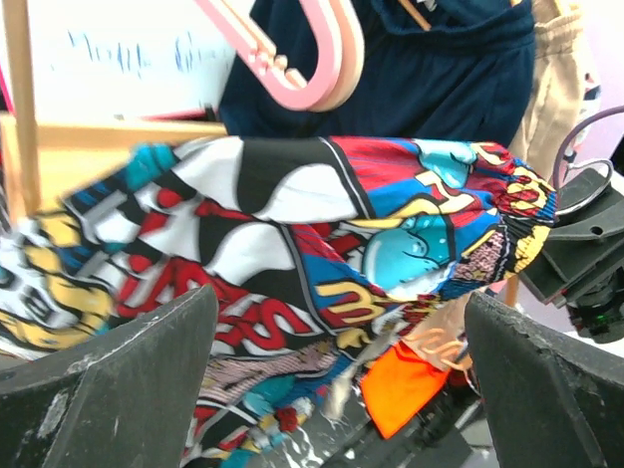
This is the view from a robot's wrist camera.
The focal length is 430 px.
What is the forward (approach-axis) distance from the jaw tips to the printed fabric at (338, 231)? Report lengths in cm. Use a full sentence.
In the gripper's forward direction, the gap from the tips to the printed fabric at (338, 231) measures 6.3cm.
